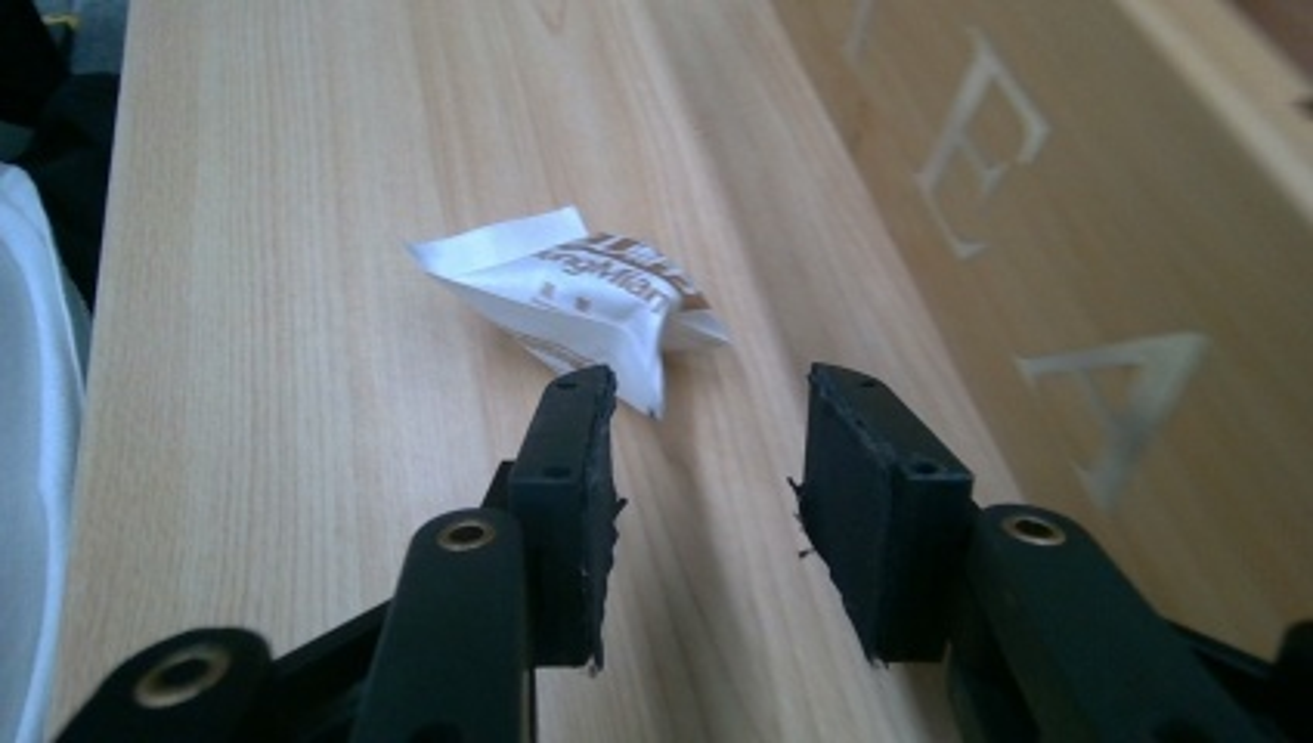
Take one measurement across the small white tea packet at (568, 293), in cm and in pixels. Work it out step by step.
Physical size ≈ 2.9 cm
Opposite edges: (527, 347), (613, 237)
Size in the image = sqrt((613 - 527)^2 + (347 - 237)^2) = 140 px
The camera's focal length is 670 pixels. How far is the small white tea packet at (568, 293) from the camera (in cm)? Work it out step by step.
Distance = focal length * physical size / size in the image = 670 * 2.9 / 140 = 13.9 cm
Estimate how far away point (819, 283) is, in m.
0.16
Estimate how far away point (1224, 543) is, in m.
0.09
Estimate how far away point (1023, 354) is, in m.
0.12
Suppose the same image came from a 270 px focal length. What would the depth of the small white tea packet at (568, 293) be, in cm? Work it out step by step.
Distance = focal length * physical size / size in the image = 270 * 2.9 / 140 = 5.6 cm
